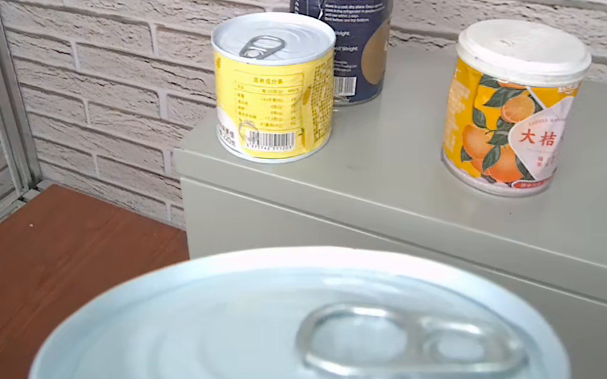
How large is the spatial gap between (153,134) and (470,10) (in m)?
0.487

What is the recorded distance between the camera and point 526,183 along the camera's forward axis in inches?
10.68

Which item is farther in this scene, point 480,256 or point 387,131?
point 387,131

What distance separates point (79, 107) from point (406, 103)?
604mm

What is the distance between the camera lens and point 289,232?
0.308 metres

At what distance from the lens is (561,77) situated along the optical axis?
0.233 meters

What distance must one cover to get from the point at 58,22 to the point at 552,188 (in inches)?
26.98

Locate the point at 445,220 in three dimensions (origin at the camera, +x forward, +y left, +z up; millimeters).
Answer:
(260, -73, -13)

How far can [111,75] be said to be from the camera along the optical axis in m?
0.704

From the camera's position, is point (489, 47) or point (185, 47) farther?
point (185, 47)

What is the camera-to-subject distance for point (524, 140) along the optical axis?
25.7 centimetres

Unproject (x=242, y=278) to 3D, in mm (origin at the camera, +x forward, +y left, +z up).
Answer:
(103, 12, -16)

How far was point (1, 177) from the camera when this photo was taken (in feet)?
2.805

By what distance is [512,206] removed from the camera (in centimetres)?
26.9

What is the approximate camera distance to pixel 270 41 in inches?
11.09

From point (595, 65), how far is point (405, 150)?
269 millimetres

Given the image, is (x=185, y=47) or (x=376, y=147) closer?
(x=376, y=147)

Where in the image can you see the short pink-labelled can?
(296, 376)
